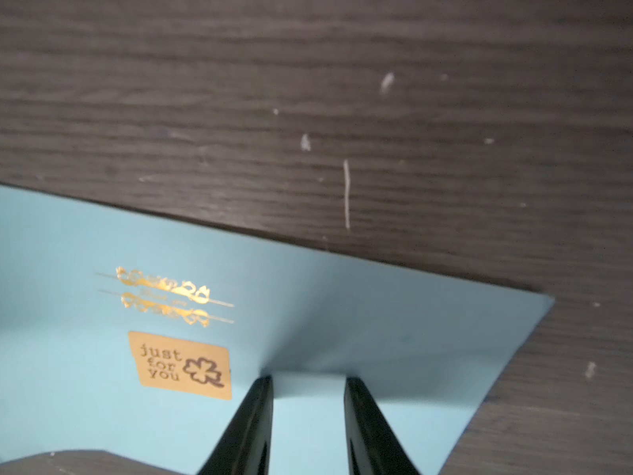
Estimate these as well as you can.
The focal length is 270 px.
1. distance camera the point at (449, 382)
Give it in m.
about 0.081 meters
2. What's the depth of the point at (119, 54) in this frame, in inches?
about 2.1 inches
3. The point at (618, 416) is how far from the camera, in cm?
about 8.1 centimeters
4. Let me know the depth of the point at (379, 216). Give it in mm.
about 62 millimeters
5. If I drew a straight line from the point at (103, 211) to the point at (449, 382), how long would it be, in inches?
about 4.2 inches
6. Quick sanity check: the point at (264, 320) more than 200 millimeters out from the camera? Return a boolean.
false
